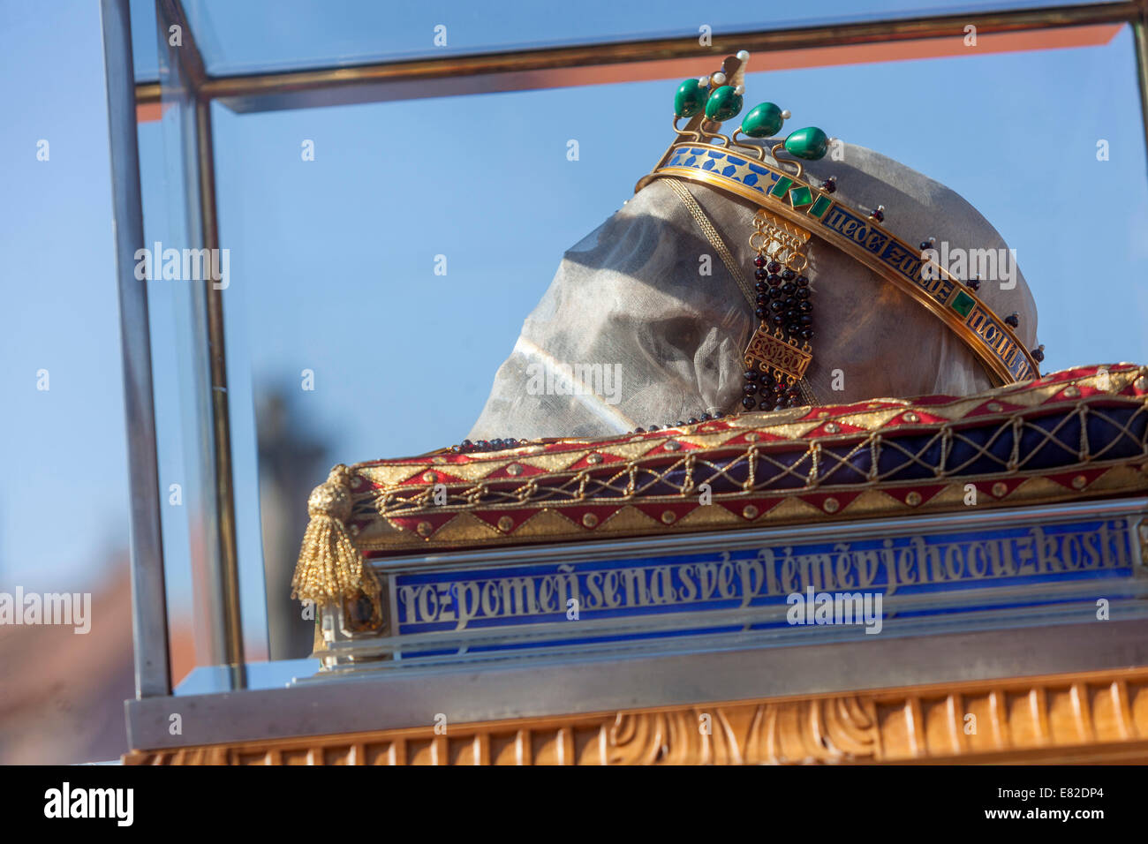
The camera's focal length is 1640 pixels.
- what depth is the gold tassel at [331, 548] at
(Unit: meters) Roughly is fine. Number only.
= 0.60
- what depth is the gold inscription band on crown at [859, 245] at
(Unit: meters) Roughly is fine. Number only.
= 0.71
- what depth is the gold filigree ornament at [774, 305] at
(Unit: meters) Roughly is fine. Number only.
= 0.72
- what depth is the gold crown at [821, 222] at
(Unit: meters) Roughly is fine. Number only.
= 0.71
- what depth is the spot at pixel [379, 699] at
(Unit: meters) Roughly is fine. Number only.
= 0.57
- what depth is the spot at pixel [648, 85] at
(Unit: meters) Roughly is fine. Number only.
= 0.89
